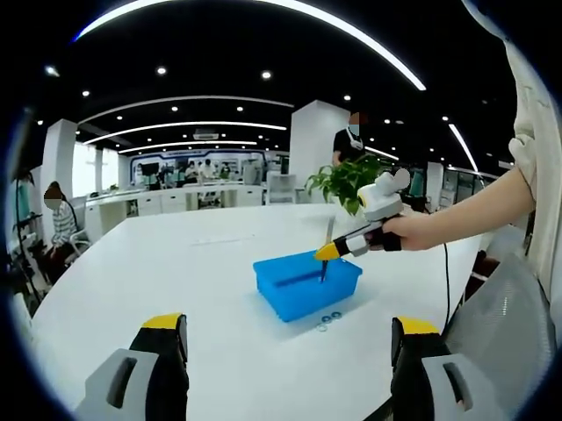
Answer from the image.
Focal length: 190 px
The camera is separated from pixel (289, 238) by 628 millimeters.
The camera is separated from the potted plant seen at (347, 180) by 724 millimeters.
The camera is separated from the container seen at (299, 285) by 352 millimeters.
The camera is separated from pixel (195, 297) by 287 millimeters.
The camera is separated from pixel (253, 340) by 215 millimeters.
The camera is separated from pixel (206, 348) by 186 millimeters.
